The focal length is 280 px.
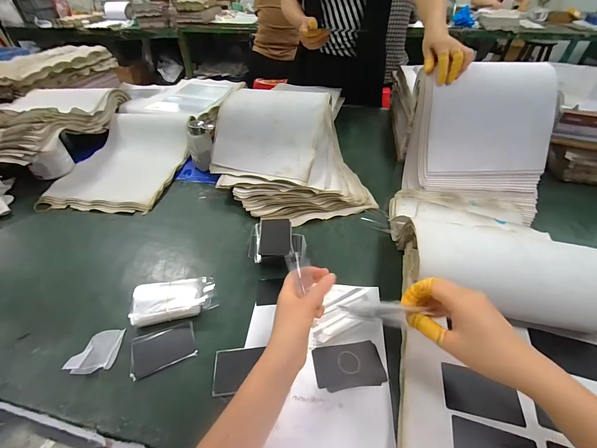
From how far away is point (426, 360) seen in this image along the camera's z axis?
36.9 centimetres

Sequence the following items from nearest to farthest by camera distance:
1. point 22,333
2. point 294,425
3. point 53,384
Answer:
point 294,425 < point 53,384 < point 22,333

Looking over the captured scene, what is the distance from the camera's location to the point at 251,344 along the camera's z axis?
43.8 cm

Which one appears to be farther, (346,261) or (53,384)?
(346,261)

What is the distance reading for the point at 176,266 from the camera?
53.6 cm

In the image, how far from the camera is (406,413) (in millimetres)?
335

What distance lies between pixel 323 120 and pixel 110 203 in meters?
0.554

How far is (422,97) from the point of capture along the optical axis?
655 mm

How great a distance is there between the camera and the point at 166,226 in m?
0.615

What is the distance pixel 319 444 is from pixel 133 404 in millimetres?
250

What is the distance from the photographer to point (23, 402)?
0.387 m

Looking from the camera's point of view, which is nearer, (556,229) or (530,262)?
(530,262)

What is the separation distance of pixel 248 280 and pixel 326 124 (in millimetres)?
438

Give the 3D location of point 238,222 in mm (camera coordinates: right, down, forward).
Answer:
(-134, -4, 631)

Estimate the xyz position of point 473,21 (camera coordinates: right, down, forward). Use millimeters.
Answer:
(1272, -1469, 2067)

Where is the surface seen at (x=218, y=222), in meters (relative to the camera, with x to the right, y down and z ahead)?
(-0.176, -0.003, 0.624)

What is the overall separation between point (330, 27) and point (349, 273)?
0.901 metres

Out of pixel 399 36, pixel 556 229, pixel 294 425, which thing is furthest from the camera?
pixel 399 36

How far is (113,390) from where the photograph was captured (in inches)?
15.42

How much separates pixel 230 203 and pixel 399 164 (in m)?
0.463

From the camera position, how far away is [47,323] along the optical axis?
0.469 meters

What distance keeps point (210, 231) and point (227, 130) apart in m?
0.263

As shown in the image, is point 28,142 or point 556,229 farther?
point 28,142
